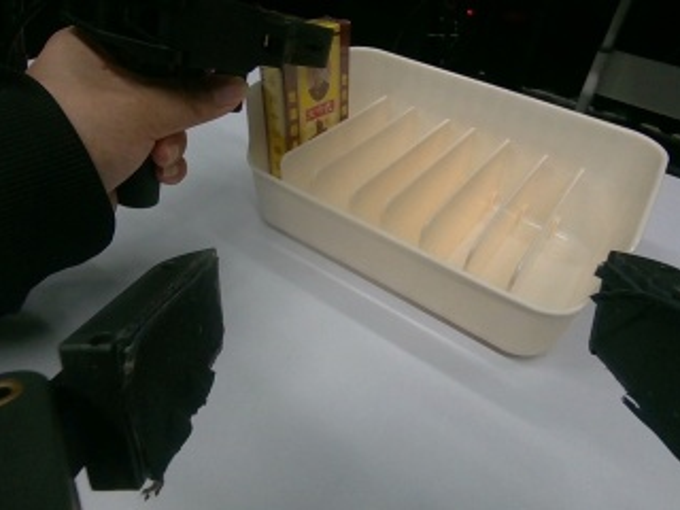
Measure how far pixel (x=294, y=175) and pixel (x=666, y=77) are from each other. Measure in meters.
1.621
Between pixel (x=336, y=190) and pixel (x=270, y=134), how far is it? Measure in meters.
0.056
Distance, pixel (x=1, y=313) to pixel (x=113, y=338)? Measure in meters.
0.199
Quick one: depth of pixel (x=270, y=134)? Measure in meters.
0.304
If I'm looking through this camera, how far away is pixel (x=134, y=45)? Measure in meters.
0.182
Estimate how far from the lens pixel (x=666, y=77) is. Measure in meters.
1.409
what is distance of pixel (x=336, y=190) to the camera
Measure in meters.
0.303
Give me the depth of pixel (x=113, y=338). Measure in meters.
0.062
